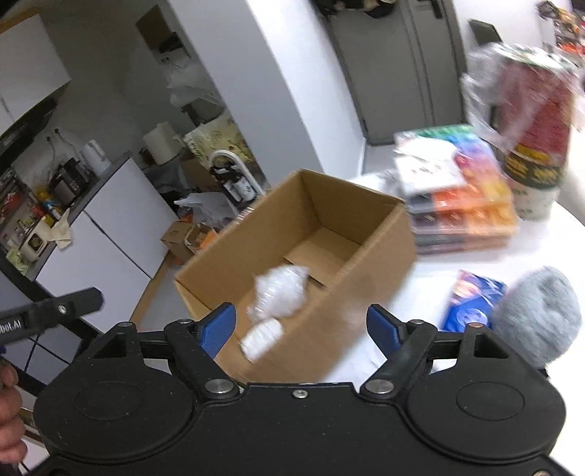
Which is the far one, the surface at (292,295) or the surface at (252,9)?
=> the surface at (252,9)
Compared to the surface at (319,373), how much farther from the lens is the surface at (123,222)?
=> 117.6 centimetres
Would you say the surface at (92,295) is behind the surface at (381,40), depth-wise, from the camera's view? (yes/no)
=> no
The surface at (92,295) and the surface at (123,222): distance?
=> 154.9 centimetres
